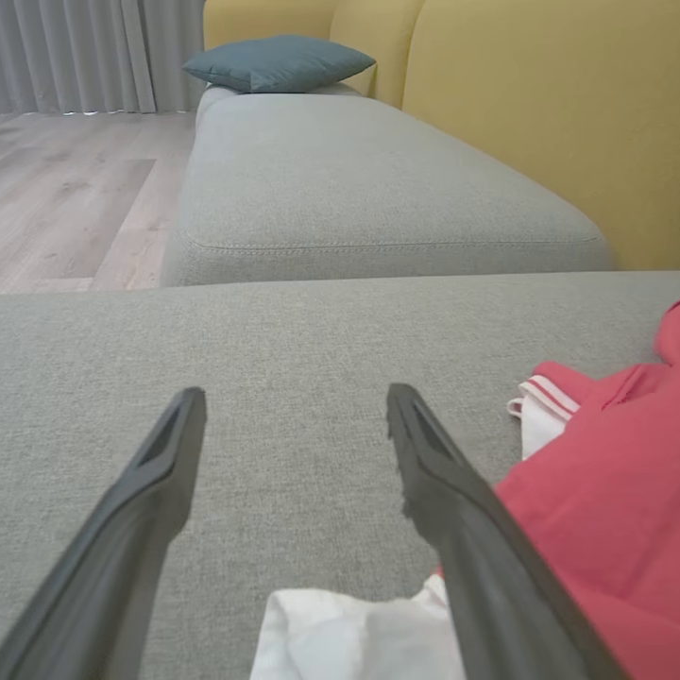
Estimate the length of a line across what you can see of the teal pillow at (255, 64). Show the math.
Actual span ≈ 64.7 cm
Endpoints: (183, 66), (374, 61)
Span in the image = √((374 − 183)² + (66 − 61)²) = 191 px
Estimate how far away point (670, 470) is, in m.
0.13
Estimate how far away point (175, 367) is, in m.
0.25
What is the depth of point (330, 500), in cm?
18.1
